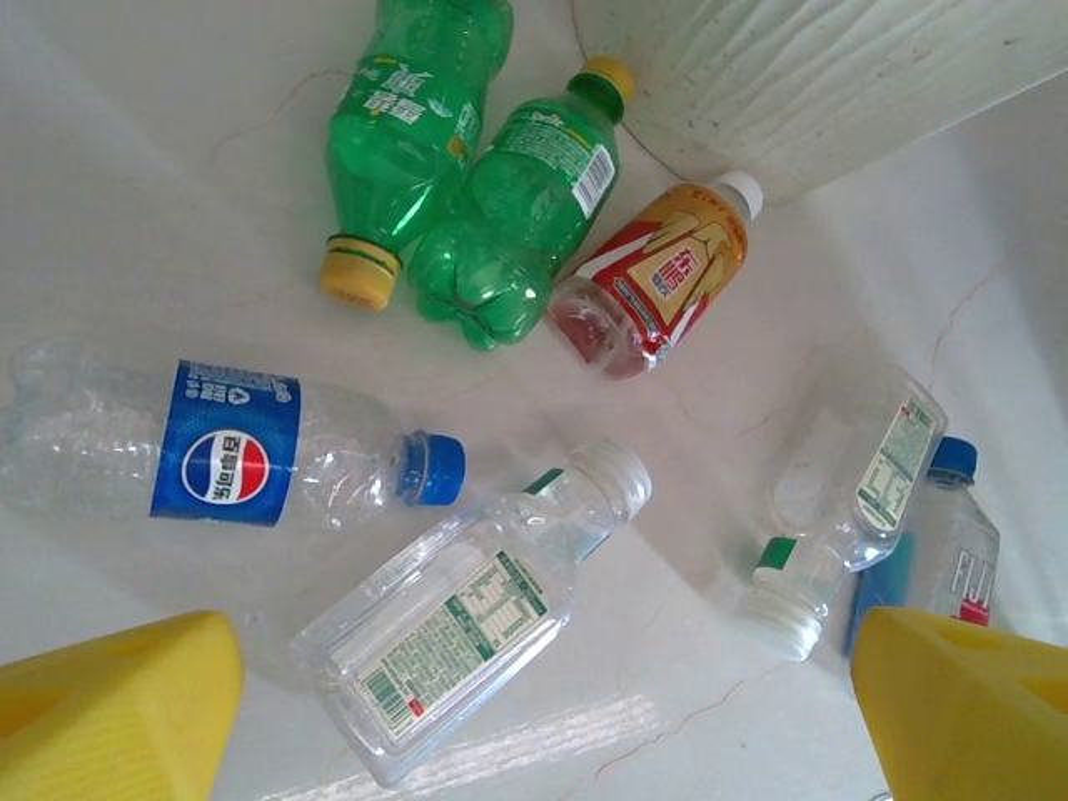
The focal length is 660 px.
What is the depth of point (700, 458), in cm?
36.0
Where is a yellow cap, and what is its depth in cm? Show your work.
Position in the image: (357, 274)
Edge pixels: (324, 261), (394, 284)
Span in the image = sqrt((394 - 324)^2 + (284 - 261)^2) = 74 px
Real span ≈ 2.9 cm
Distance from the camera = focal length * real span / span in the image = 660 * 2.9 / 74 = 25.9 cm
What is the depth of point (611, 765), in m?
0.312
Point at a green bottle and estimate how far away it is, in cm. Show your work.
Position in the image: (484, 271)
Edge pixels: (477, 163), (588, 228)
Span in the image = sqrt((588 - 477)^2 + (228 - 163)^2) = 129 px
Real span ≈ 5.7 cm
Distance from the camera = focal length * real span / span in the image = 660 * 5.7 / 129 = 29.2 cm
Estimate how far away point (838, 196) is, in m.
0.437
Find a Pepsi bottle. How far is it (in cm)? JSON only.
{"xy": [109, 434], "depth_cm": 20.3}
